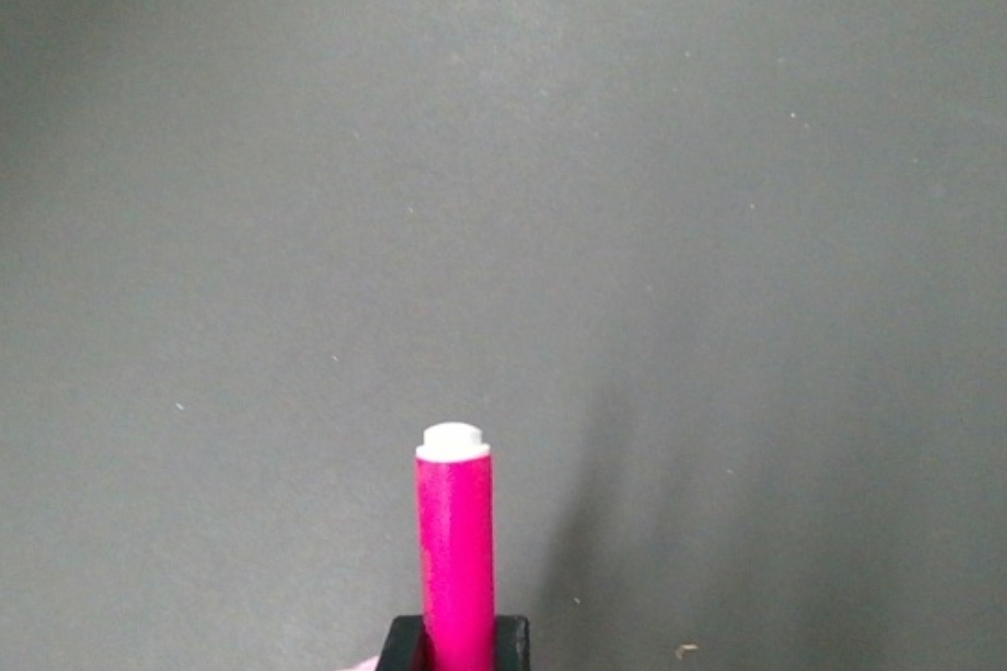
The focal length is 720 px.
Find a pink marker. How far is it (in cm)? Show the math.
Location: (454, 467)
Edge pixels: (429, 640), (490, 638)
Size in the image = √((490 − 429)² + (640 − 638)²) = 61 px
Physical size ≈ 1.3 cm
Depth = focal length × physical size ÷ size in the image = 720 × 1.3 ÷ 61 = 15.3 cm
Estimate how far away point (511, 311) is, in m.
0.304
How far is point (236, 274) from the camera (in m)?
0.309
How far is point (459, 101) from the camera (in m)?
0.327
